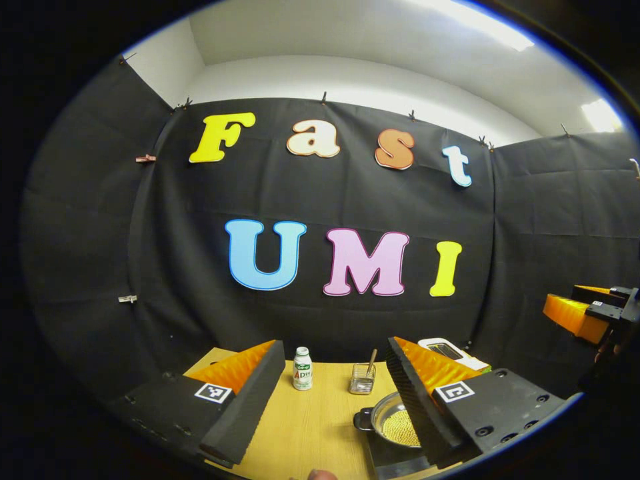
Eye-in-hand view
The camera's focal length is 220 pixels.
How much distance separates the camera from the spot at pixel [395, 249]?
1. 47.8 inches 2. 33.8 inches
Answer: 2. 33.8 inches
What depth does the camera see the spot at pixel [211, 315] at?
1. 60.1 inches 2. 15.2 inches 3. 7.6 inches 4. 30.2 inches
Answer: 4. 30.2 inches
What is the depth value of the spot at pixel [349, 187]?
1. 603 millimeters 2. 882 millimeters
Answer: 2. 882 millimeters
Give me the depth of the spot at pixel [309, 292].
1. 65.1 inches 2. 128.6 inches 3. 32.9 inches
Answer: 3. 32.9 inches
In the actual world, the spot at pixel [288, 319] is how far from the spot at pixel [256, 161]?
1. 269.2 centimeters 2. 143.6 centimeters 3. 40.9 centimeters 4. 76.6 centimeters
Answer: 4. 76.6 centimeters
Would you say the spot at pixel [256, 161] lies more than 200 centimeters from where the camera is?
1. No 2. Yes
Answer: 1. No
